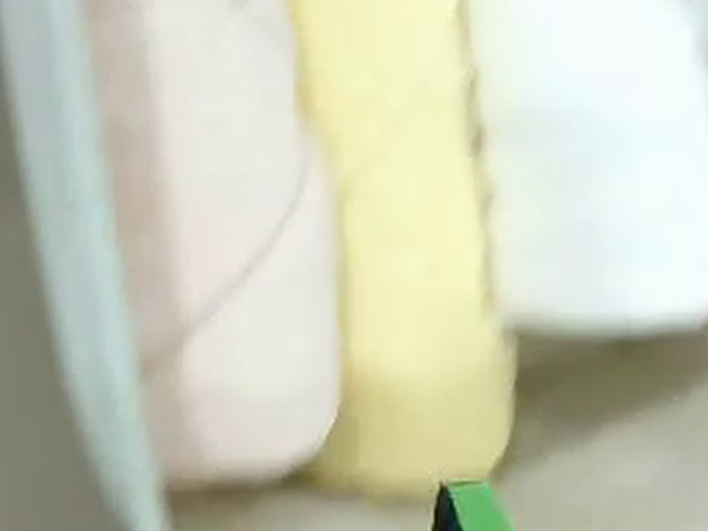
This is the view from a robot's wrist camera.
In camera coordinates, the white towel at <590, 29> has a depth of 0.274 m.
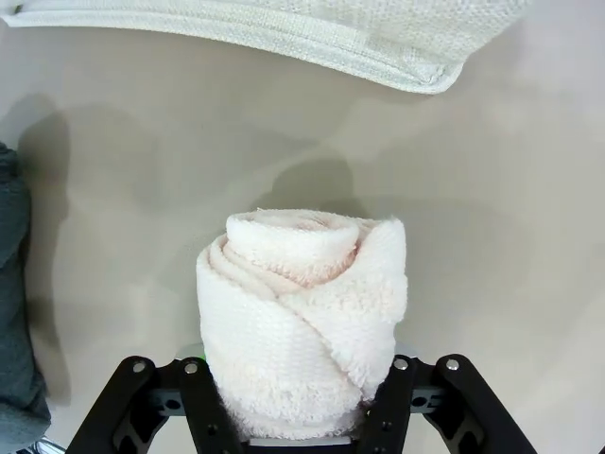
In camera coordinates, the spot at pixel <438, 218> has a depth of 0.145 m.
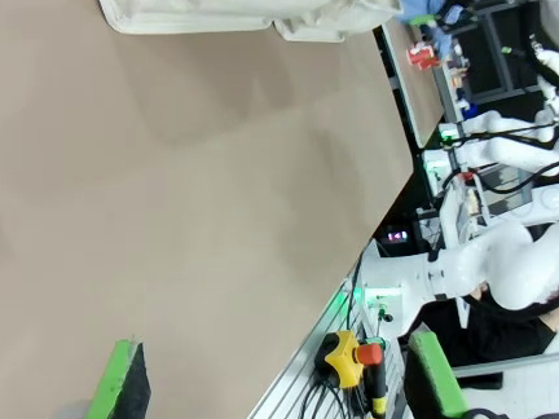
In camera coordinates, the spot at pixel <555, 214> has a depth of 3.807 m.
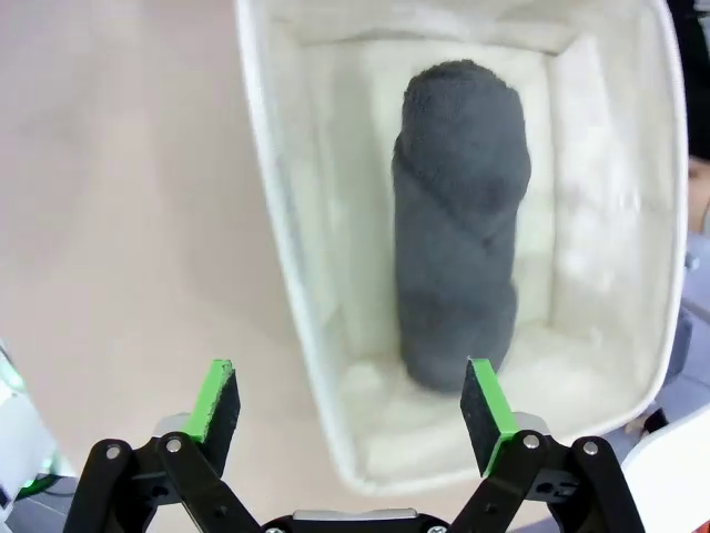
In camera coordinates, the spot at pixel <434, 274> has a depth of 0.224 m.
